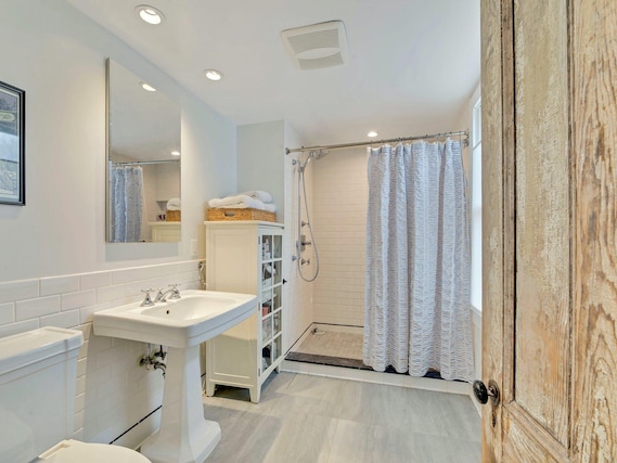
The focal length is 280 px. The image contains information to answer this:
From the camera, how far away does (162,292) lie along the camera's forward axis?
1719mm

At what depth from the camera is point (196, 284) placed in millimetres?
2129

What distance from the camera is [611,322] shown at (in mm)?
358

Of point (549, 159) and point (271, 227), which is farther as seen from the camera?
point (271, 227)

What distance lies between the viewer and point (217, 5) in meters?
1.32

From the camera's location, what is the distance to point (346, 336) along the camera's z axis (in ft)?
10.8

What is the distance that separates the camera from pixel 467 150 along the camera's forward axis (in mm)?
2302

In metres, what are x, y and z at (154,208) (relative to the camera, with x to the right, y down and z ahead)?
(-1.00, -0.15, 1.81)

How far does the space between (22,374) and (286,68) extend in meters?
1.95

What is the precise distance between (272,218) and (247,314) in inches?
39.8

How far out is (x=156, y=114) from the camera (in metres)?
1.80

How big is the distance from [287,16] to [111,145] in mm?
1144

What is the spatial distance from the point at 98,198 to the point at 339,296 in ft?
8.85

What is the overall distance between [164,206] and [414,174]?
195 centimetres

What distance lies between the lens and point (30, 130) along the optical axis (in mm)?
1172

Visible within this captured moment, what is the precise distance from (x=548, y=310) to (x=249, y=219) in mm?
1863

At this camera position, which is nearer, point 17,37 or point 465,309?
point 17,37

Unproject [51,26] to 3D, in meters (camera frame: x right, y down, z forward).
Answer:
(-1.16, -0.92, 1.25)

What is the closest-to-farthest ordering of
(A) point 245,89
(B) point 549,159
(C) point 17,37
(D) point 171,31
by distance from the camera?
(B) point 549,159
(C) point 17,37
(D) point 171,31
(A) point 245,89

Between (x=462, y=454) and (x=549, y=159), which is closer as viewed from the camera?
(x=549, y=159)

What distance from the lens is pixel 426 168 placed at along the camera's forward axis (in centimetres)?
232

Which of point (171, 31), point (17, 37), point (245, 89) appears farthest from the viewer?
point (245, 89)

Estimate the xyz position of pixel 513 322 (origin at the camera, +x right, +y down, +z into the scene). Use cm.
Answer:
(44, 19, 60)
